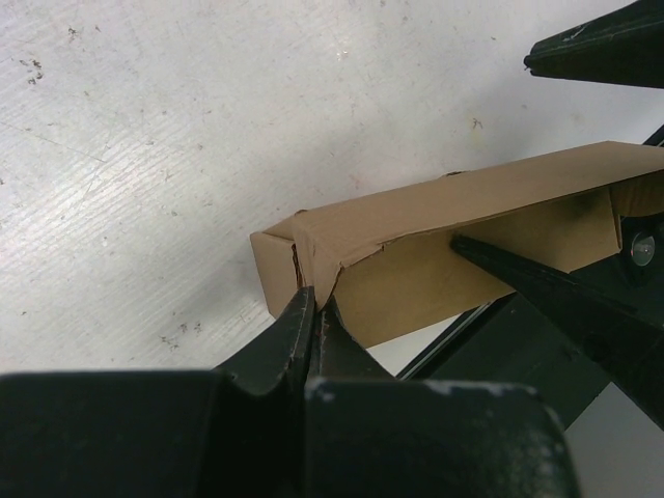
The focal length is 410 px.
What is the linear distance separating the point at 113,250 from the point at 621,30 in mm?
241

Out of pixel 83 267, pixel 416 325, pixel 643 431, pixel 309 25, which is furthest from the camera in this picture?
pixel 643 431

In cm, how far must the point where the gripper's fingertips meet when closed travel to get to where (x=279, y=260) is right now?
4.1

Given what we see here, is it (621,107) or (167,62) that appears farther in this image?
(621,107)

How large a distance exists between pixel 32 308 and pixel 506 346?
1.019 feet

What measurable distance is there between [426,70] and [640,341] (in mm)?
217

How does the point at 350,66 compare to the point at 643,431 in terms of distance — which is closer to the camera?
the point at 350,66

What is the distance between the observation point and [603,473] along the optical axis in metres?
0.358

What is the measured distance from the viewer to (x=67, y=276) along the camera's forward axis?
210mm

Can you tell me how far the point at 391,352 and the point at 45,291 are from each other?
0.683 ft

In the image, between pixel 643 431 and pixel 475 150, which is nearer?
pixel 475 150

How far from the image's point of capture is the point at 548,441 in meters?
0.030

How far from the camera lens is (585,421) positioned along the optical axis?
0.349m

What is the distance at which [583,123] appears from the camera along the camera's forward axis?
1.056 feet

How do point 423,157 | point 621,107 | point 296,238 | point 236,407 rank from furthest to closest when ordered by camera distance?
point 621,107 → point 423,157 → point 296,238 → point 236,407

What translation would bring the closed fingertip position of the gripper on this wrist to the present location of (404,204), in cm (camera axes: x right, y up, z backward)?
(3.4, 3.6, -0.8)

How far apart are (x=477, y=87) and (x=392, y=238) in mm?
211

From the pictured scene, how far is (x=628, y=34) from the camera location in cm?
13.6

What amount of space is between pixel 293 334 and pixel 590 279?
33.2 centimetres

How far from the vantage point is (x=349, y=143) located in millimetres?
256

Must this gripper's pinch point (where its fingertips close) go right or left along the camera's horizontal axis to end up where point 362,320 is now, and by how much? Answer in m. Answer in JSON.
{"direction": "right", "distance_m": 0.019}

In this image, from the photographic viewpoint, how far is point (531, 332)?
32.1 centimetres

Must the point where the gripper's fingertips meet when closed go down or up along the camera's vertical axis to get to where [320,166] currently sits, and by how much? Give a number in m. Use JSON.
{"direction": "up", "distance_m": 0.071}

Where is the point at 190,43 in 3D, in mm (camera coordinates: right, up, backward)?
(-76, 114, -219)

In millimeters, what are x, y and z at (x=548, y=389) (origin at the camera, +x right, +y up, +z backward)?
(179, -111, -331)

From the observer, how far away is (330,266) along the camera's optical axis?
12.4 cm

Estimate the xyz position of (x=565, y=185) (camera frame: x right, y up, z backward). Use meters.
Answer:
(0.092, 0.027, -0.158)
